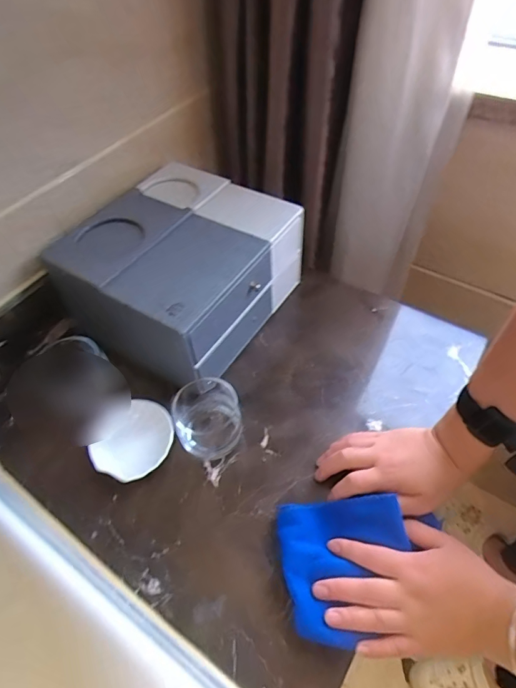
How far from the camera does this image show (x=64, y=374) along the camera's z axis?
462 millimetres

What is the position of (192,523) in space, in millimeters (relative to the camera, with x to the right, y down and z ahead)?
(-68, 188, 431)

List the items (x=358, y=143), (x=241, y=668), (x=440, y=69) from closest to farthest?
1. (x=241, y=668)
2. (x=440, y=69)
3. (x=358, y=143)

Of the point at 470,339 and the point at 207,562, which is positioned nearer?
the point at 207,562

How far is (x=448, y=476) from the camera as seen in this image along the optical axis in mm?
407

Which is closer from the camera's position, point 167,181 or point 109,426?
point 109,426

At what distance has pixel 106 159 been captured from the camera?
526 mm

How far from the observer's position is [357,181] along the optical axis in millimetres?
680

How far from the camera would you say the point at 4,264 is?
465mm

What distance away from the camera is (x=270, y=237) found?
0.51 meters

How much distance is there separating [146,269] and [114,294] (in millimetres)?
52

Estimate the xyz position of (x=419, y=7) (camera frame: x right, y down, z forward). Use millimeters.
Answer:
(197, -410, 516)

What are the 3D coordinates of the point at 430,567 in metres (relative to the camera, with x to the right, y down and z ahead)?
(0.156, 0.202, 0.372)

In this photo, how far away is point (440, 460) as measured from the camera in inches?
16.31

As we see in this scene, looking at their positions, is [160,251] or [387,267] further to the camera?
[387,267]

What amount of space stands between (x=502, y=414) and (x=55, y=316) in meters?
0.53

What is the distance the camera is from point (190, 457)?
46.4 cm

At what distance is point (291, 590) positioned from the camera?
1.238 feet

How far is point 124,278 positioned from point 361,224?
0.43m

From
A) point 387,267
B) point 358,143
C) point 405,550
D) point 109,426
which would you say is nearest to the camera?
point 405,550

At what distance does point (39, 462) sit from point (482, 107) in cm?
72.9

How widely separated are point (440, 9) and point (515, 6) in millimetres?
98

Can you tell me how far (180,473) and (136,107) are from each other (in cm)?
47.6
